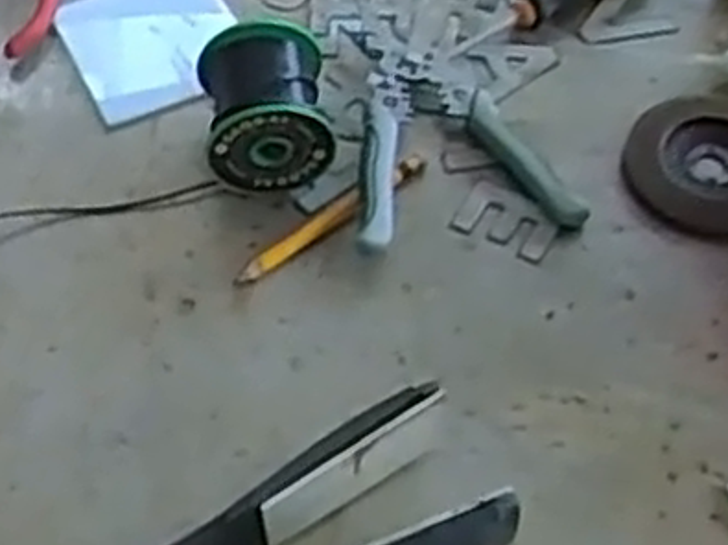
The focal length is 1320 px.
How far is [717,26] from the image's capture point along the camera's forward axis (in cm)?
86.0

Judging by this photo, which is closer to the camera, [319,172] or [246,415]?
[246,415]

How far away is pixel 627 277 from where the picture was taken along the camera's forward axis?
729 millimetres

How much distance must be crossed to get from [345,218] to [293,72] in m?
0.086

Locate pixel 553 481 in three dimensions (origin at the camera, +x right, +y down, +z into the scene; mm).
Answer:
(92, 102, 652)

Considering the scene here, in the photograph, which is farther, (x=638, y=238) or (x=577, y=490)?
(x=638, y=238)

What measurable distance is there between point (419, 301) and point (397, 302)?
1.2 centimetres

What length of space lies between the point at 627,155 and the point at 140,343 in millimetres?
303

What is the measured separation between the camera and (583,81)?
2.679ft

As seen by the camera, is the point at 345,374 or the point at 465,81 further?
the point at 465,81

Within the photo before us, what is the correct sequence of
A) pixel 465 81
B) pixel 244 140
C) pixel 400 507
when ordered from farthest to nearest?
pixel 465 81
pixel 244 140
pixel 400 507

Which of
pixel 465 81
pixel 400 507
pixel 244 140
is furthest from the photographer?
pixel 465 81

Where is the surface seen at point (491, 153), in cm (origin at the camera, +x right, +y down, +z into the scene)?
(7.3, -6.9, 77.3)

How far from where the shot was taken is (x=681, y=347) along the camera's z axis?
698 millimetres

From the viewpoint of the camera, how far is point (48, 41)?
31.68 inches

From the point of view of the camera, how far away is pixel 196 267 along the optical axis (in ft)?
2.340

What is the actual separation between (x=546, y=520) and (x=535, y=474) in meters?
0.024

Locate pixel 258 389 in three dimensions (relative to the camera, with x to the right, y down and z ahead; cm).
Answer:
(-5.4, 6.0, 67.5)

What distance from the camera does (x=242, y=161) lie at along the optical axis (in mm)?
721

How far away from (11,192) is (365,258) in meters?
0.204

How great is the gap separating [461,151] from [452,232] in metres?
0.059

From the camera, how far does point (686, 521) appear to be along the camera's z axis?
2.121 ft

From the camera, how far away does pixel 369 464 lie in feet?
2.044
